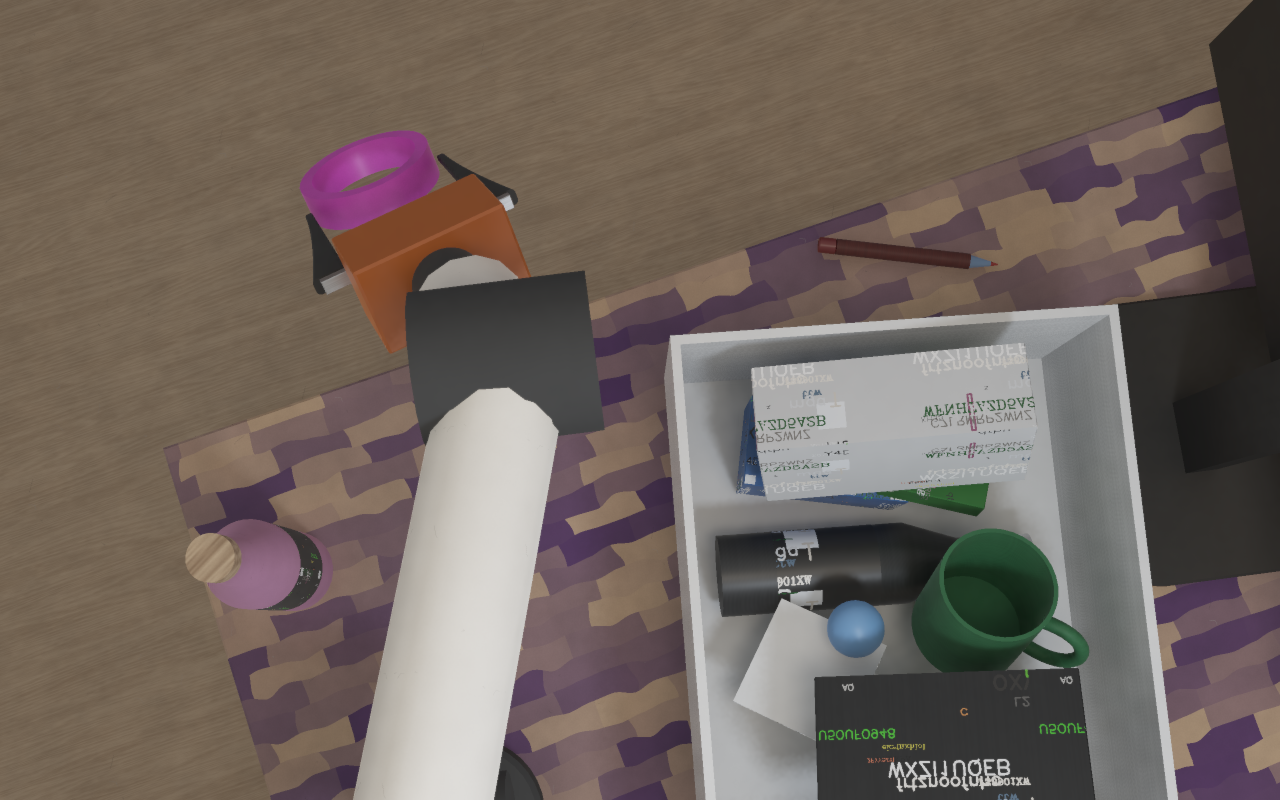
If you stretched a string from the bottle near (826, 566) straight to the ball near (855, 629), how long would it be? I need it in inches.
Just about 2.6 in.
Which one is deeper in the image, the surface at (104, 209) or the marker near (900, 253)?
Probably the surface at (104, 209).
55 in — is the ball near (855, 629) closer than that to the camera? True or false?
true
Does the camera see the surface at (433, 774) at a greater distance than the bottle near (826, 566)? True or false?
false
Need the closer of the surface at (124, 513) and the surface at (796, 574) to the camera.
Looks like the surface at (796, 574).
